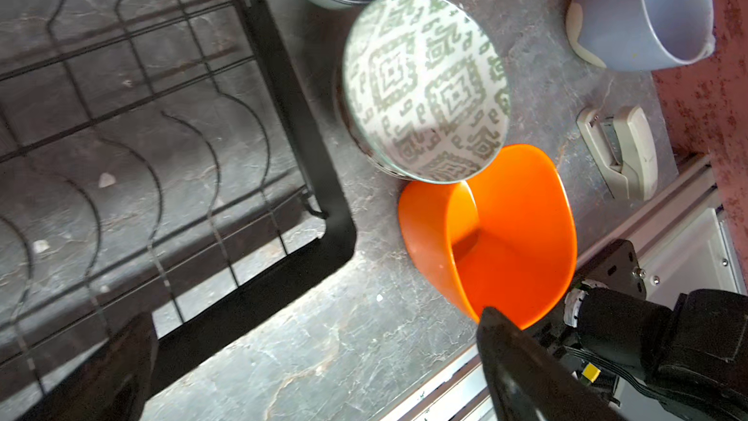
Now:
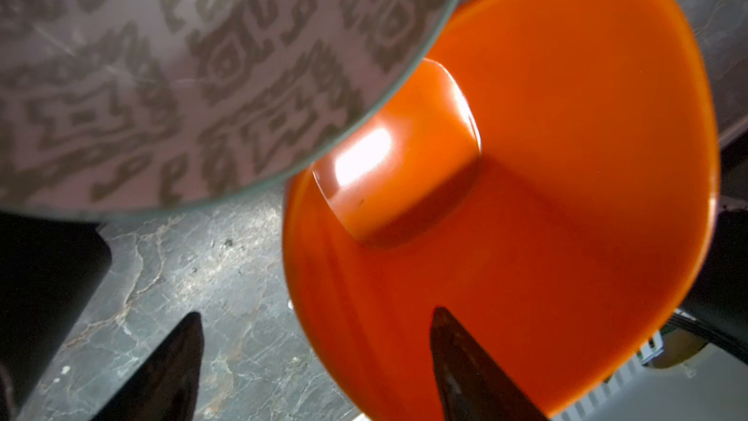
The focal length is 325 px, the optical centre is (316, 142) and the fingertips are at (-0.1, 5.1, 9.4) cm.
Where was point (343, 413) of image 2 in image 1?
[397, 393]
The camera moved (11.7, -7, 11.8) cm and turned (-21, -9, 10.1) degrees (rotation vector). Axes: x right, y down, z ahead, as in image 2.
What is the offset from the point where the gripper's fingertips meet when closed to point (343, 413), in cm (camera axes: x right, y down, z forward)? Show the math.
In image 1: (397, 393)
Lens distortion: small
Without the rotation = (397, 393) rotated by (21, 9, -10.1) degrees = (463, 229)
Disparity in y = 229 - 413 = -184 px
Pixels from centre = 229 - 142 = 87 px
Depth = (focal length · move down - pixels from centre · move ahead) / disparity = (325 · (-7) - 87 · 11.8) / (-184) = (-2275 - 1026.6) / (-184) = -3301.6 / (-184) = 17.9 cm
Right of the camera ≈ 1.5 cm
Down from the camera ≈ 14.0 cm
From the fingertips = (right, down, depth) - fingertips = (1.5, 14.0, 17.9) - (-0.1, 5.1, 9.4) = (1.6, 8.9, 8.5) cm
Between the fingers? no
